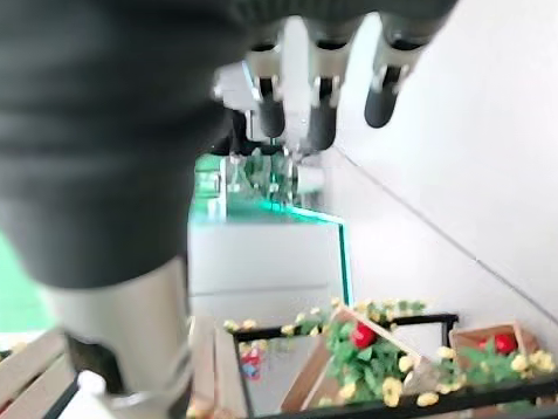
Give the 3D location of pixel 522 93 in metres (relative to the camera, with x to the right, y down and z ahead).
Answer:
(0.641, -0.306, 1.001)

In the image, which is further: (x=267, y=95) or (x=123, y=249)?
(x=267, y=95)

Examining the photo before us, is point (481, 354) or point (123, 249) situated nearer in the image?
point (123, 249)

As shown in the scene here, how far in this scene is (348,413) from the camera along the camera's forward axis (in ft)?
2.255

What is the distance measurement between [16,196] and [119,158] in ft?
0.064

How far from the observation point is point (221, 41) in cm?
6.4

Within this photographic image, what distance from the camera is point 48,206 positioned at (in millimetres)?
64

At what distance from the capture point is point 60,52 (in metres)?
0.051

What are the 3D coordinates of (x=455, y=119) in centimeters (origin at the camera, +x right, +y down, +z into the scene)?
(58.1, -29.4, 124.3)

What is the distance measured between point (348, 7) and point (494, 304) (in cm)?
121.6

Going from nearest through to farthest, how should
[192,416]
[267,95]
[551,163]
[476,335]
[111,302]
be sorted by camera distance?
[111,302] < [267,95] < [192,416] < [551,163] < [476,335]

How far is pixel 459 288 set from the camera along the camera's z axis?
122.4cm

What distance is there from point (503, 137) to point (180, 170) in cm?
119.5

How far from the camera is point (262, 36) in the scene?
0.415 feet

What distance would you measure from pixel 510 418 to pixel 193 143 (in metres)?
0.730

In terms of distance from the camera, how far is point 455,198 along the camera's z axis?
1243 mm

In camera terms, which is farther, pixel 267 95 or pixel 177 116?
pixel 267 95

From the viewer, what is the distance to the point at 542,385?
2.472 ft

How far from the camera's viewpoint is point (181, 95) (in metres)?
0.063

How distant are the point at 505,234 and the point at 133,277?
3.880 ft

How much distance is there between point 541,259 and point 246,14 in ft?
3.624

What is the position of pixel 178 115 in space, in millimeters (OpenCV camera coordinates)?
(-18, -16, 65)

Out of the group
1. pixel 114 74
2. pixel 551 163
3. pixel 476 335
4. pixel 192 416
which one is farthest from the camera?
pixel 476 335
